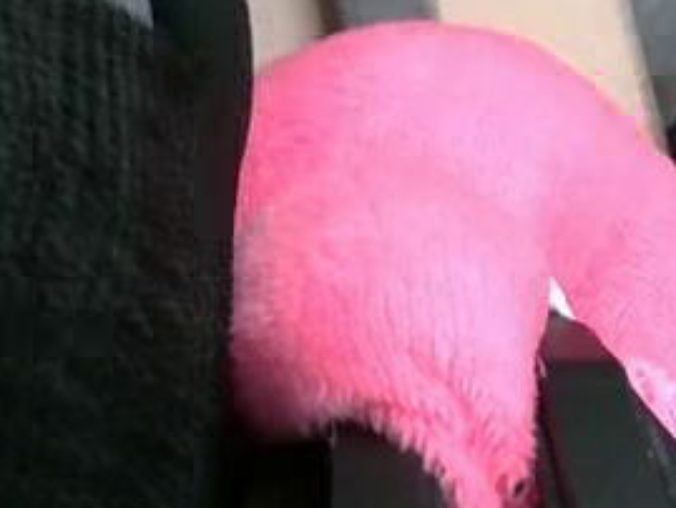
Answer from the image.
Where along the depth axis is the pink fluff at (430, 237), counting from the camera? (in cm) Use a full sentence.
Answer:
In this image, the depth of the pink fluff at (430, 237) is roughly 8.2 centimetres.
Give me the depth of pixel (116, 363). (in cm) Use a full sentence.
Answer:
Pixel (116, 363) lies at roughly 6.8 centimetres from the camera.
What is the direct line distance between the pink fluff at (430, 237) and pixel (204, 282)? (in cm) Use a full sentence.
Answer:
Taking depth into account, the pink fluff at (430, 237) and pixel (204, 282) are 1.9 centimetres apart.
